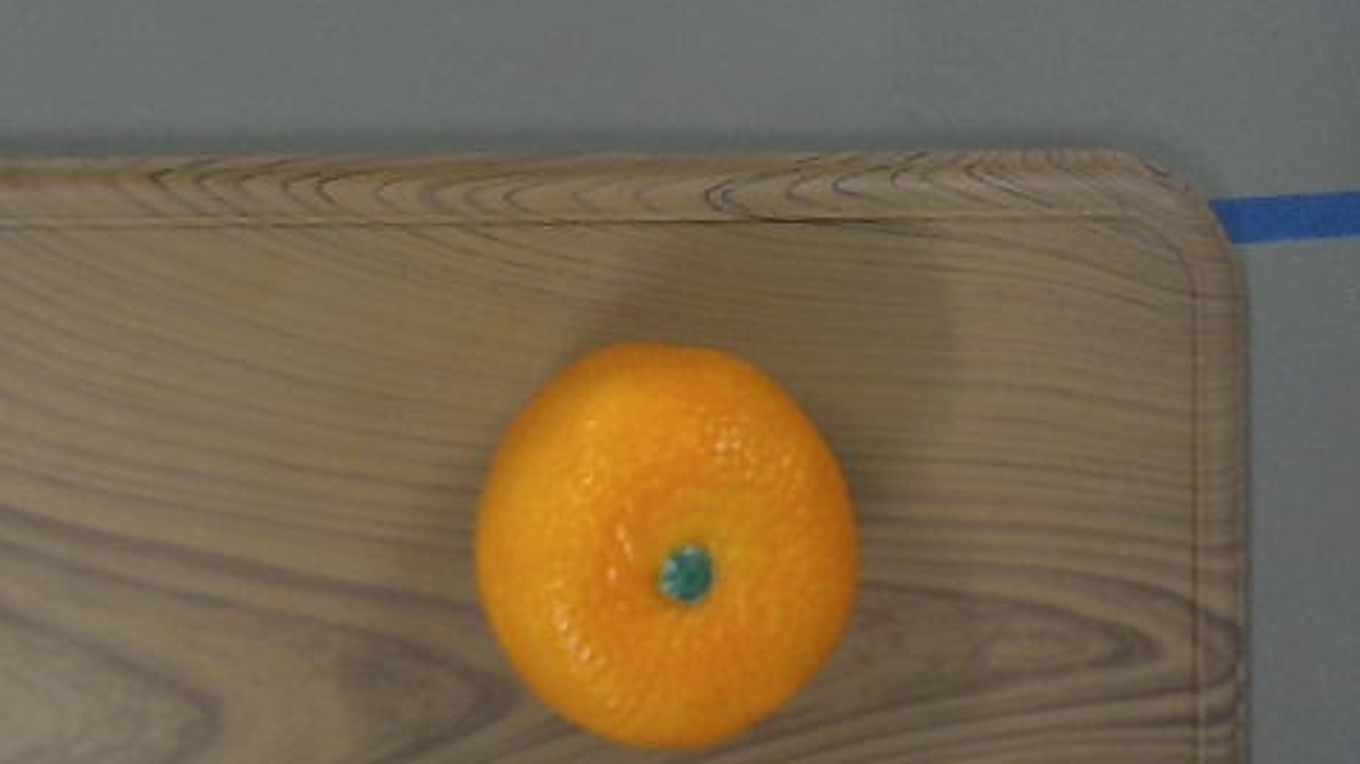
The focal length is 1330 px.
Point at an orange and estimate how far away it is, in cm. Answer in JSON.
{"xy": [668, 542], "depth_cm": 22.6}
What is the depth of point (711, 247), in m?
0.280
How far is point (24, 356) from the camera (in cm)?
27.5
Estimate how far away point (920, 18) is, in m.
0.294
